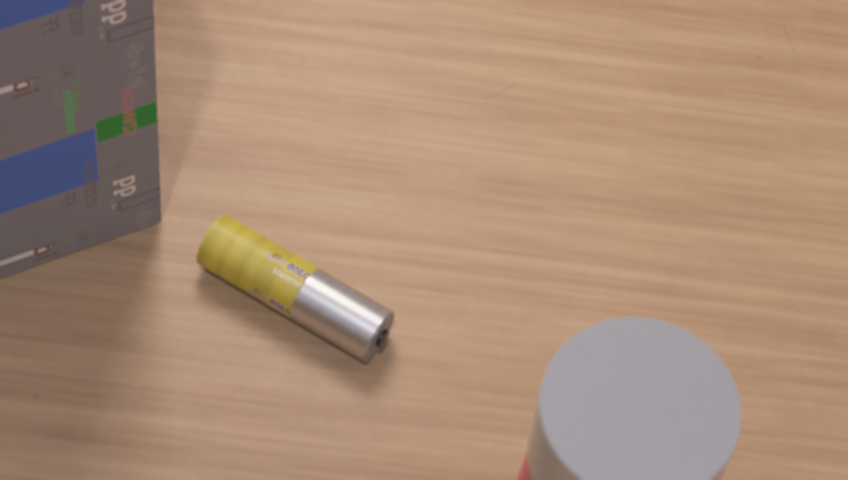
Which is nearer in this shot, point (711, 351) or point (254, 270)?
point (711, 351)

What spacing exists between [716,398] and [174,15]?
13.14 inches

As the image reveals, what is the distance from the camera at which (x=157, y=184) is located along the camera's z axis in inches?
25.11

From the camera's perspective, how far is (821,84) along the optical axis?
690 millimetres

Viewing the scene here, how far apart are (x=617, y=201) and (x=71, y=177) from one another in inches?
5.65

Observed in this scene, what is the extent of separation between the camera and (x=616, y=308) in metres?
0.652

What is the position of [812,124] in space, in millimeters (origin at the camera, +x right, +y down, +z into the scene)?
(103, -31, 683)

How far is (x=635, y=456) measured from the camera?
37.7 cm

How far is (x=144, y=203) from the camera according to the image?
64.3 centimetres

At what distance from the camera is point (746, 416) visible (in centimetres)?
64.0

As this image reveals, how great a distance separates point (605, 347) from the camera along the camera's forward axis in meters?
0.385

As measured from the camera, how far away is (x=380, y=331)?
0.632m

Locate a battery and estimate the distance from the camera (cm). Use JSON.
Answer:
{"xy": [295, 287], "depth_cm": 63.3}

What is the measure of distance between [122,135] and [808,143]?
0.611ft

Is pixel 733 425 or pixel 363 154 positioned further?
pixel 363 154

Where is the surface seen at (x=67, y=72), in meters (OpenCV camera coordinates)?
(-0.080, -0.038, 0.578)

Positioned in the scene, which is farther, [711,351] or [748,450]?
[748,450]

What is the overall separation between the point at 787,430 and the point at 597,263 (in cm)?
6.5
